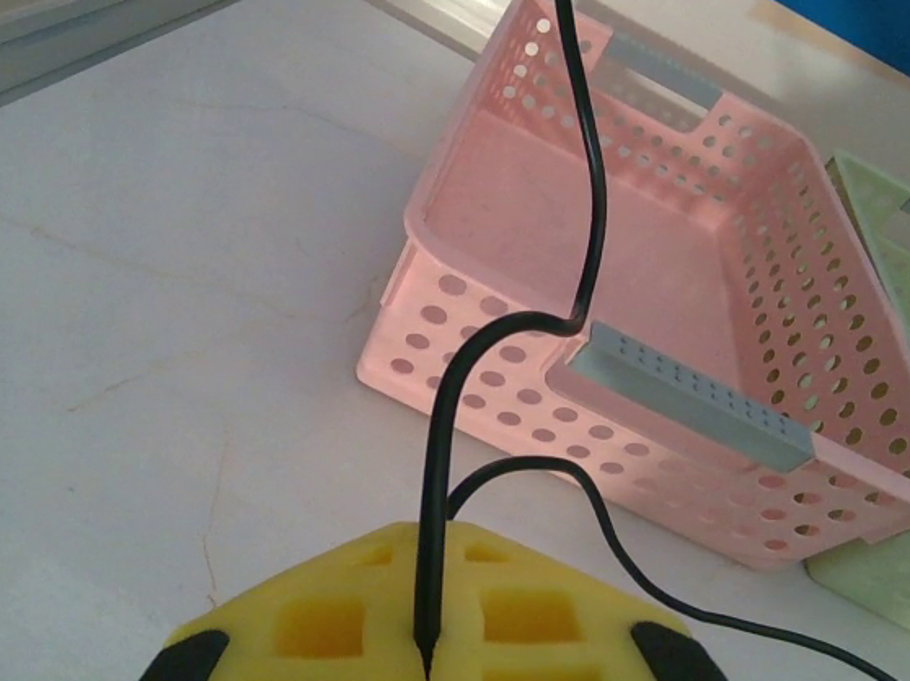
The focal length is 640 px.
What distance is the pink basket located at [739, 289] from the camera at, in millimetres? About 389 mm.
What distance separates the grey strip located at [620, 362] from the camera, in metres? About 0.188 m from the camera.
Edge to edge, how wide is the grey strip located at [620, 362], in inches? I'd say 0.6 in.
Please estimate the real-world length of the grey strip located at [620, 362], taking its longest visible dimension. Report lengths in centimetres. 7.9 cm or so.
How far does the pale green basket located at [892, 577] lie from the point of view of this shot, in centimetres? 25.1 cm, roughly.
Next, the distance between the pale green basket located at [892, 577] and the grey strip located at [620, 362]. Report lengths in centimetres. Around 16.9 cm, point to point.
